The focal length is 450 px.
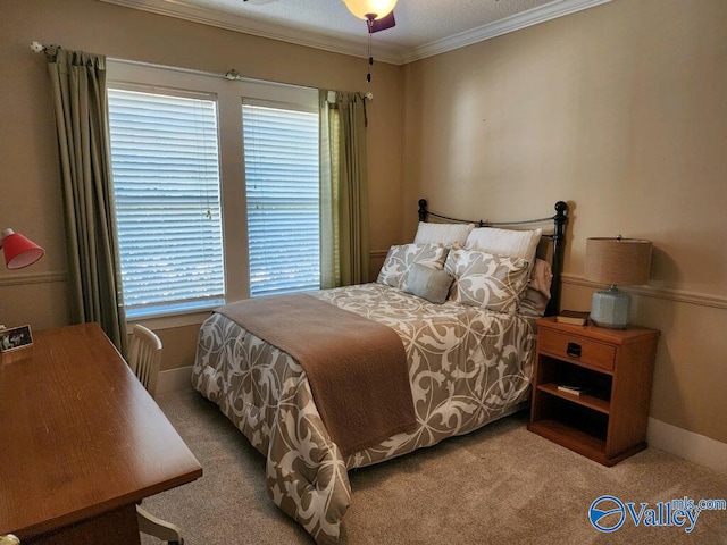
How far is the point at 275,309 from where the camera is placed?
2.78 m

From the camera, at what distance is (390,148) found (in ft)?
13.5

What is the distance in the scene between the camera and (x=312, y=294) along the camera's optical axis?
3207 millimetres

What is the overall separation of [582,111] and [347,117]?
1790 millimetres

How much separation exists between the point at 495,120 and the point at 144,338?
109 inches

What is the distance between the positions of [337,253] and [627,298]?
7.11 ft

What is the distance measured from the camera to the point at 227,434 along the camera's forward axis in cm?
267

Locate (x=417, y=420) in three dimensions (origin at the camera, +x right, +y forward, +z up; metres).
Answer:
(0.28, 2.35, -0.78)

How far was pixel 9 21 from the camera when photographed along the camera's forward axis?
2.50 meters

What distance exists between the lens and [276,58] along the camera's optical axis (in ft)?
11.2

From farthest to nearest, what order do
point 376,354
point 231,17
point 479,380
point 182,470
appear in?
point 231,17 → point 479,380 → point 376,354 → point 182,470

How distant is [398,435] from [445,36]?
3019 millimetres

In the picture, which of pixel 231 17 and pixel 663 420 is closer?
pixel 663 420

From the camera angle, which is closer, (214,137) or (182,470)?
(182,470)

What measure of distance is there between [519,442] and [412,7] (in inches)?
112

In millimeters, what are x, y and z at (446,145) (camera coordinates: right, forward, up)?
(699, 3762, 1061)

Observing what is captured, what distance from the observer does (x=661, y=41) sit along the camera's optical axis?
2.42 m

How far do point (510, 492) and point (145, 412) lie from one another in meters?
1.70

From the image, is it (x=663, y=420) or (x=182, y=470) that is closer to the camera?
(x=182, y=470)

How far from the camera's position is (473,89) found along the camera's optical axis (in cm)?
348

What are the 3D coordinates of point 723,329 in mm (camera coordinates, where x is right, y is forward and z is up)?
(1832, 2289, -292)

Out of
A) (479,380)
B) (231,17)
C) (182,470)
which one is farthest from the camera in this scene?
(231,17)

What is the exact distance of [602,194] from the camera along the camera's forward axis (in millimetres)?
2725
